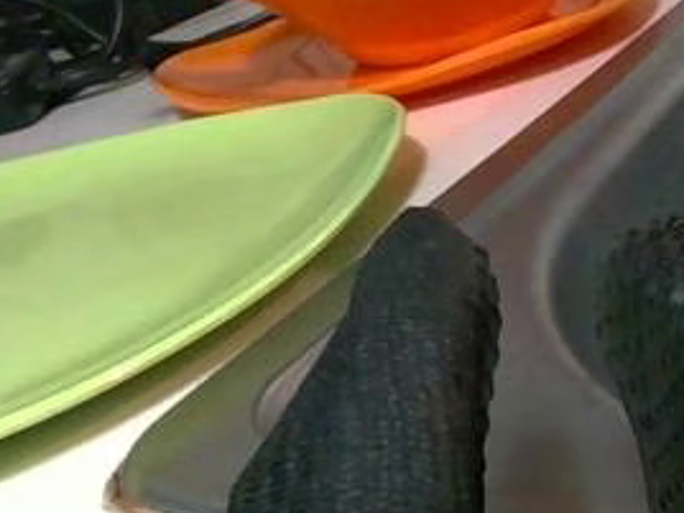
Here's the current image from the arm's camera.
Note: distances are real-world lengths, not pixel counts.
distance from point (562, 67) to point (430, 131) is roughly 6.3 cm
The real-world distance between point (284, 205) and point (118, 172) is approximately 10.7 cm.
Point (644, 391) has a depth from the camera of 8.8 cm.
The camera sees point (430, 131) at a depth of 34.1 cm.
